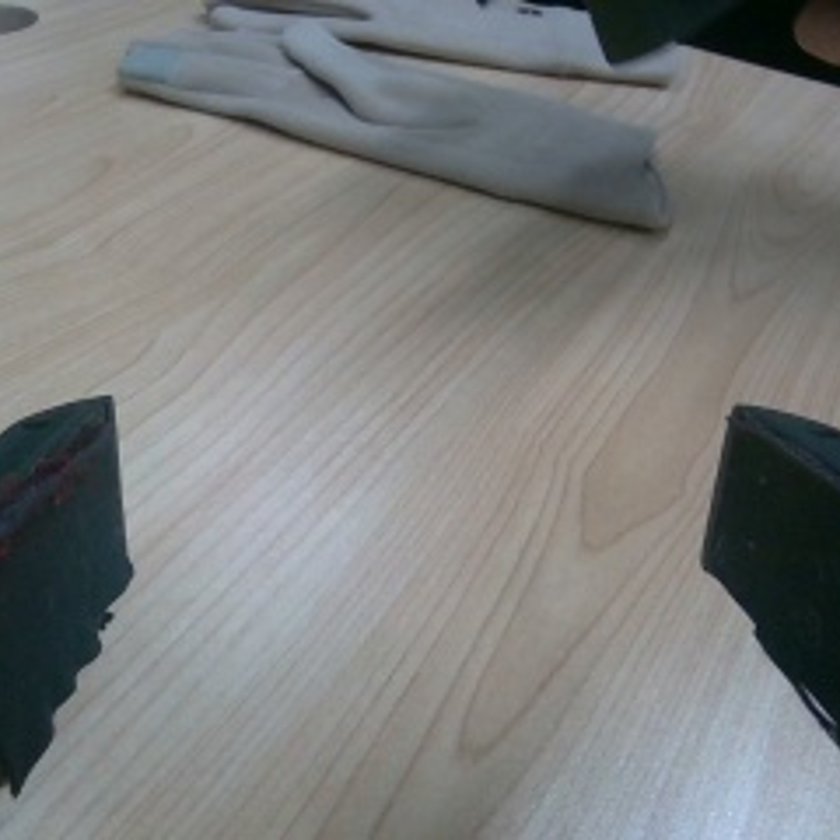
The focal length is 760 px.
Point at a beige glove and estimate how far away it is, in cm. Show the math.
Location: (512, 145)
Edges: (154, 38), (659, 183)
Apparent size = sqrt((659 - 154)^2 + (183 - 38)^2) = 525 px
Actual size: about 22.8 cm
Distance from the camera = focal length * actual size / apparent size = 760 * 22.8 / 525 = 33.0 cm
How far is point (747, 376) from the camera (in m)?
0.224
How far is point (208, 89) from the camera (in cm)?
32.6
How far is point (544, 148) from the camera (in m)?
0.315
